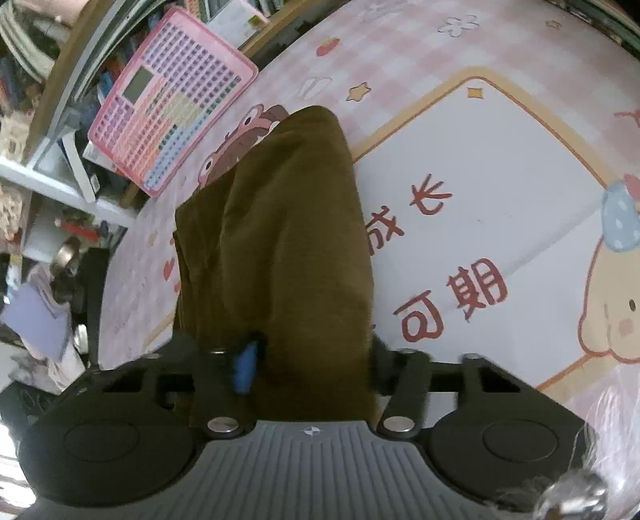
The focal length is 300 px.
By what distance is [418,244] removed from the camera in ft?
0.53

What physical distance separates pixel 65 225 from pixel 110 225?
133 millimetres

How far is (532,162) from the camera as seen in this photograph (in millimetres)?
127

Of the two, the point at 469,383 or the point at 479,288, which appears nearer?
the point at 469,383

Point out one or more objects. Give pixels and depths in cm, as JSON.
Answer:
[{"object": "pink picture mat", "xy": [519, 192], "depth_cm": 12.9}, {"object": "pink toy keyboard", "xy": [172, 116], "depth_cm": 42.9}]

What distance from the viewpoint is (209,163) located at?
39.5 cm

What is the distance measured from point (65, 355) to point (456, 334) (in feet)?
2.90

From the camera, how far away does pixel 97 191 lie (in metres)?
0.52

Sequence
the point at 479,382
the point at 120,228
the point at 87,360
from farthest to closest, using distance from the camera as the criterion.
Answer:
the point at 120,228
the point at 87,360
the point at 479,382

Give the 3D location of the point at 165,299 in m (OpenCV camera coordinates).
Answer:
(-0.190, 0.042, 0.356)

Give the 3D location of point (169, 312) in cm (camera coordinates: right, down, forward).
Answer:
(-17.6, 5.6, 33.9)

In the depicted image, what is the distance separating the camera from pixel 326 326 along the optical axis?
0.369ft

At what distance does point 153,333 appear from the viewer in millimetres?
357

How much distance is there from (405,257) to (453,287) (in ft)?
0.11

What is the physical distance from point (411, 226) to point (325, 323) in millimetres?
90

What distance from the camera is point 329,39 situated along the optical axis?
306 millimetres

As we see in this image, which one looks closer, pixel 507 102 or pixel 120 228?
pixel 507 102

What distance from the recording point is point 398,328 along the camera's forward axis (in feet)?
0.51
